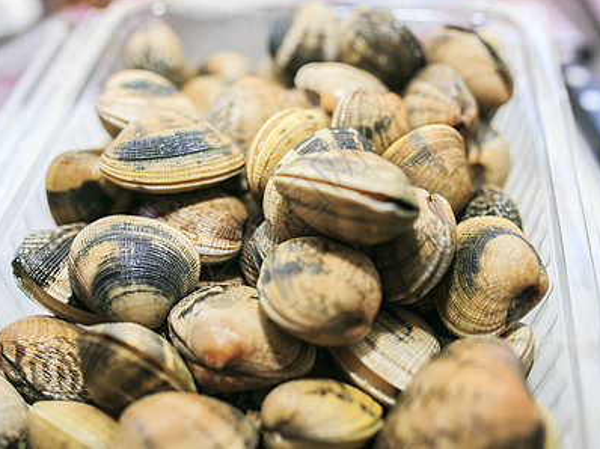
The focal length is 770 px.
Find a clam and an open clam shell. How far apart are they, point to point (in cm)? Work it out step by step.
Clam: pixel (234, 339), depth ≈ 19.8 cm
Open clam shell: pixel (171, 154), depth ≈ 23.2 cm
Difference across the image ≈ 5.5 cm
Depth difference = 23.2 − 19.8 = 3.4 cm
Distance = √(difference across the image² + depth difference²) = √(5.5² + 3.4²) = 6.5 cm
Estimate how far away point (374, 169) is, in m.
0.20
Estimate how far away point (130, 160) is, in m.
0.23
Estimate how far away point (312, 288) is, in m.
0.19
